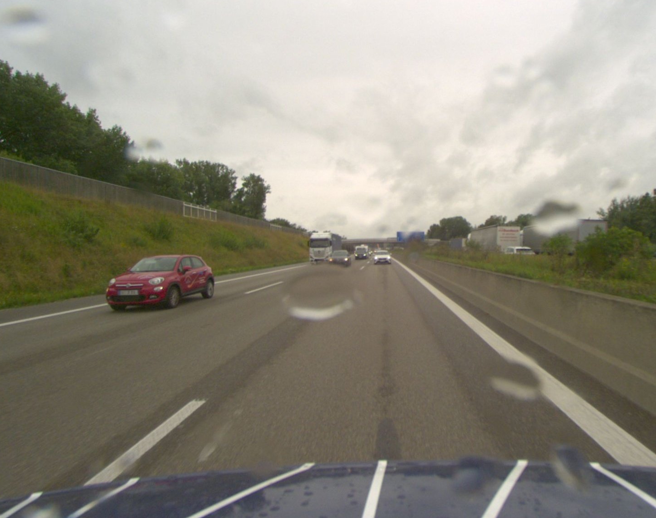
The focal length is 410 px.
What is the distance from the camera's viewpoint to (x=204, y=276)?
15063 mm

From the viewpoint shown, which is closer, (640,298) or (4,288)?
(640,298)

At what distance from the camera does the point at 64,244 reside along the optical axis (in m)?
26.6

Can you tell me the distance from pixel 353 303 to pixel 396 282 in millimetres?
7207

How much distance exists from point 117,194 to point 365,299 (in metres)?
36.3

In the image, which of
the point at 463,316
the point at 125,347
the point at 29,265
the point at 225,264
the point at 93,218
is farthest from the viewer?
the point at 225,264

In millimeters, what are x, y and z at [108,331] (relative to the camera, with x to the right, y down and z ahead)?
(-4846, 1639, 10196)

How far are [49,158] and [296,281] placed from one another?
49966 millimetres

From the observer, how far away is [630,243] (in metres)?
7.52

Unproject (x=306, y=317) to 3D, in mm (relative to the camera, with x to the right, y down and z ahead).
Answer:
(-429, 1491, 10724)

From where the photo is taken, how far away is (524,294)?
6.84m

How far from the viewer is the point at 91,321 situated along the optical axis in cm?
1199

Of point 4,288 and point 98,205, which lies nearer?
point 4,288

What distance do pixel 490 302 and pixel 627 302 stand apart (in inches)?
156

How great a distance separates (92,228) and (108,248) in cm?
166

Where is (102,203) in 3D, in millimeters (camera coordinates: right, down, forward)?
(-18606, -4764, 38071)

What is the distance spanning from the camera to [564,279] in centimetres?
868

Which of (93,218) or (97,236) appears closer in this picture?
(97,236)

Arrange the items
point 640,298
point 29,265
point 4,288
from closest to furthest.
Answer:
1. point 640,298
2. point 4,288
3. point 29,265

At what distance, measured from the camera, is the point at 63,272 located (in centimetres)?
2312

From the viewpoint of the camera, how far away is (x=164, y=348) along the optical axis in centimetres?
806

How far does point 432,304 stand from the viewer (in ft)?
37.9

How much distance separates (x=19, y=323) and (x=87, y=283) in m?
12.3
